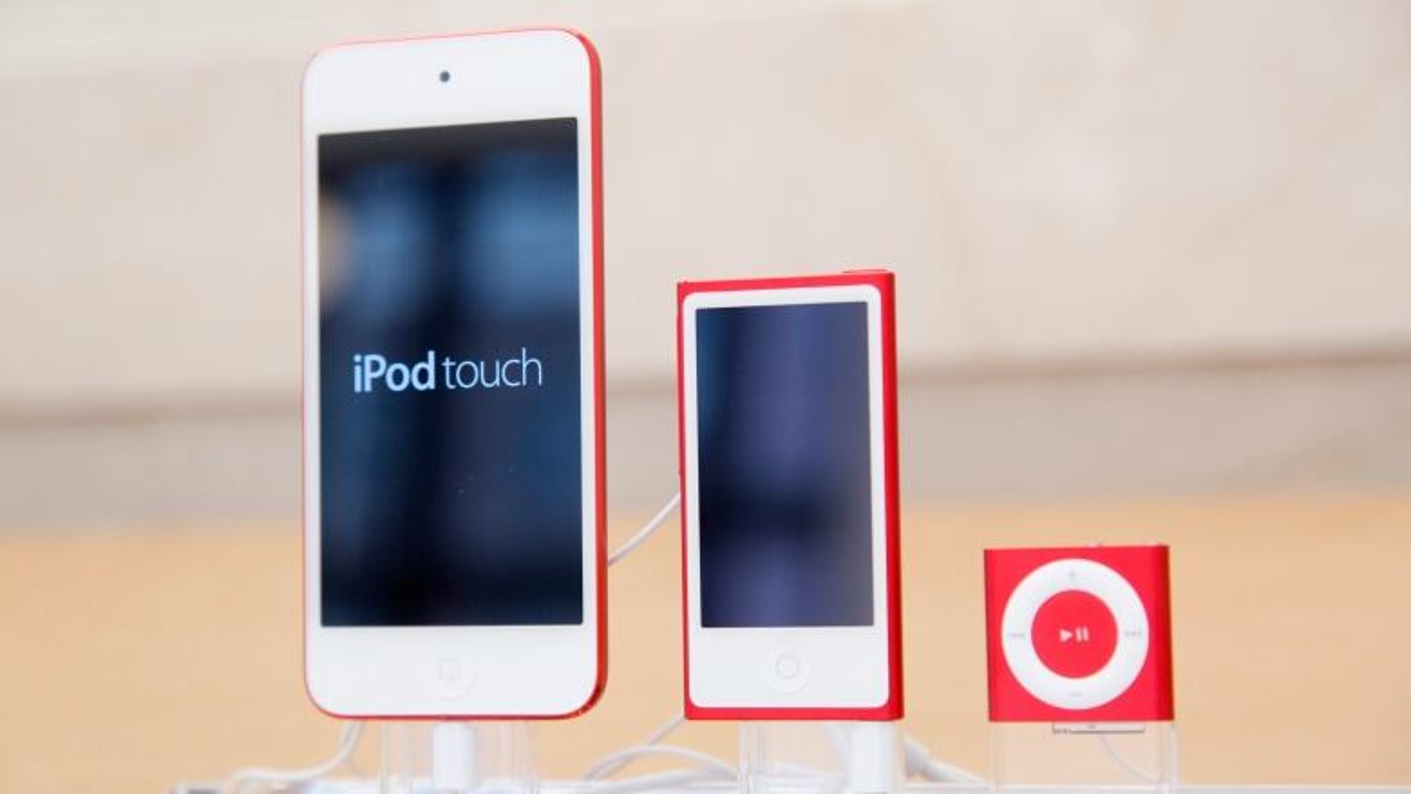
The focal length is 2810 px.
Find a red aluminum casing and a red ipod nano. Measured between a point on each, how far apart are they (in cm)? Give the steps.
Red aluminum casing: at (597, 395), depth ≈ 50.1 cm
Red ipod nano: at (789, 646), depth ≈ 49.2 cm
Offset in the image plane ≈ 5.5 cm
Depth offset = 50.1 − 49.2 = 0.9 cm
Distance = √(offset in the image plane² + depth offset²) = √(5.5² + 0.9²) = 5.6 cm
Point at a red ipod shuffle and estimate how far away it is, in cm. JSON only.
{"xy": [1079, 633], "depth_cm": 47.4}
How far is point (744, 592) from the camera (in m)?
0.495
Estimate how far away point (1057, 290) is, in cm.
69.8
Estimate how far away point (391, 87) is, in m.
0.524
